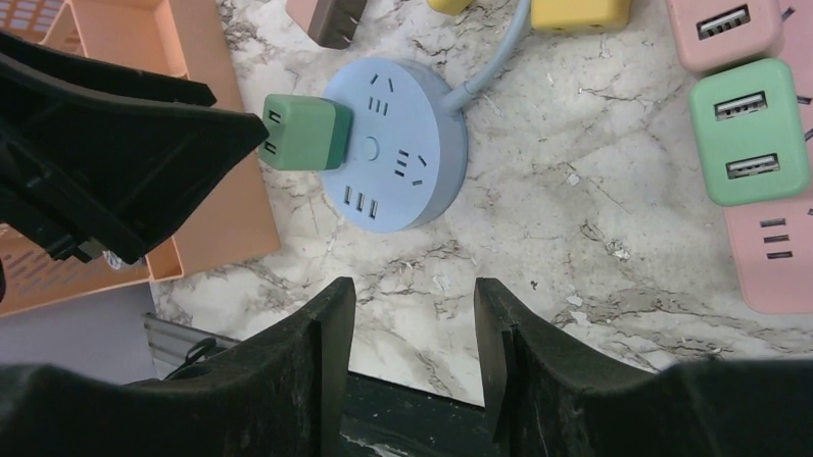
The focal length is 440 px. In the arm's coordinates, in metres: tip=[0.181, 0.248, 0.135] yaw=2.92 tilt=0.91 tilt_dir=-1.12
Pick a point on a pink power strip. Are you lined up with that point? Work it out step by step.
Pink power strip: at (798, 235)
Where the gripper would land if lowered straight down: (560, 228)
Offset right in the picture ~ 0.101 m
Offset up in the picture ~ 0.015 m
Picture right, in the arm's axes = (cos(yaw), sin(yaw)) = (cos(2.92), sin(2.92)) = (-0.976, 0.220)
Picture up, in the arm's axes = (-sin(yaw), cos(yaw)) = (-0.220, -0.976)
Move = offset right * picture right + offset up * picture up = 0.101 * (-0.976, 0.220) + 0.015 * (-0.220, -0.976) = (-0.102, 0.008) m
Target = tip + move = (0.181, 0.248) + (-0.102, 0.008) = (0.079, 0.256) m
Distance to move = sqrt((-0.102)**2 + 0.008**2) = 0.102 m
Lined up (within 0.02 m)? 0.102 >= 0.02, so no
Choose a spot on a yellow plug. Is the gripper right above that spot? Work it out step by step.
Yellow plug: at (587, 7)
Where the gripper would land if lowered straight down: (560, 228)
Offset right in the picture ~ 0.019 m
Offset up in the picture ~ 0.104 m
Picture right, in the arm's axes = (cos(yaw), sin(yaw)) = (cos(2.92), sin(2.92)) = (-0.976, 0.220)
Picture up, in the arm's axes = (-sin(yaw), cos(yaw)) = (-0.220, -0.976)
Move = offset right * picture right + offset up * picture up = 0.019 * (-0.976, 0.220) + 0.104 * (-0.220, -0.976) = (-0.041, -0.097) m
Target = tip + move = (0.181, 0.248) + (-0.041, -0.097) = (0.140, 0.151) m
Distance to move = sqrt((-0.041)**2 + (-0.097)**2) = 0.105 m
Lined up (within 0.02 m)? 0.105 >= 0.02, so no
